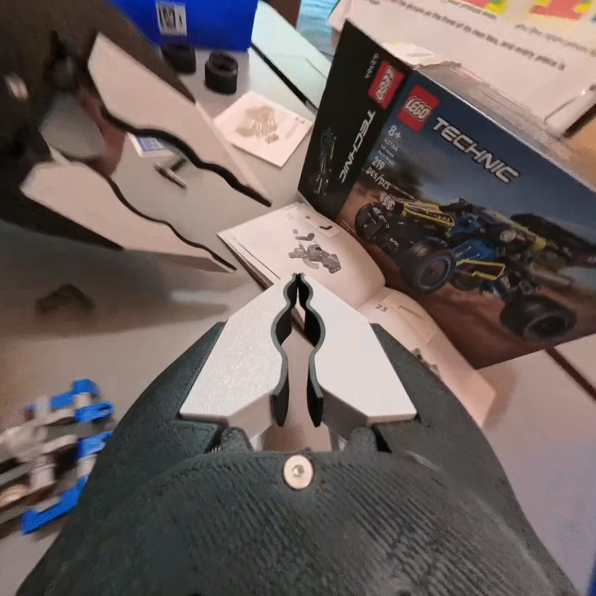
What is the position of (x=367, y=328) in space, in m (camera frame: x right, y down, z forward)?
(0.025, 0.011, 0.092)

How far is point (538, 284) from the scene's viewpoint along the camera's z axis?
6.28 inches

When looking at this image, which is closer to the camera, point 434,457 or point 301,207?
point 434,457

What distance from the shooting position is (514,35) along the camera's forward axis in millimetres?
205

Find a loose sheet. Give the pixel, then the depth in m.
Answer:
[264,129], 0.333 m

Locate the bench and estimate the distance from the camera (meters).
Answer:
(532, 451), 0.202 meters

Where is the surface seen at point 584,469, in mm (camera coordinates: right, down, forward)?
(237, 141, 206)

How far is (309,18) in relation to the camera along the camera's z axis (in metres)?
2.92

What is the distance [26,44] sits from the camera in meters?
0.09

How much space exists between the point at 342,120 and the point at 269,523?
248 mm

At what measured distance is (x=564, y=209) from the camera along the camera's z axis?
13.6 centimetres

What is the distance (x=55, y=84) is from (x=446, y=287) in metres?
0.26

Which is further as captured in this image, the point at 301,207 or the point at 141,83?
the point at 301,207

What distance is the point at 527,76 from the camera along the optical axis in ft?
0.66

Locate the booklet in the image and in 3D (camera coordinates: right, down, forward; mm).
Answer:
[322, 255], at (23, -41, 238)

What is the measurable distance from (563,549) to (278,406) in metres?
0.25

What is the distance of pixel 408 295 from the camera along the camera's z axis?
236mm

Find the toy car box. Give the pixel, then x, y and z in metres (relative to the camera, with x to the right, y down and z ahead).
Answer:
[451, 225], at (0.110, -0.052, 0.179)

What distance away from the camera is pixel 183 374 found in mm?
74

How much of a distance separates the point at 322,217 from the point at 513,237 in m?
0.16

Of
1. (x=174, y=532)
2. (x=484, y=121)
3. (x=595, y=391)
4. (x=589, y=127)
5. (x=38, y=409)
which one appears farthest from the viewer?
(x=595, y=391)
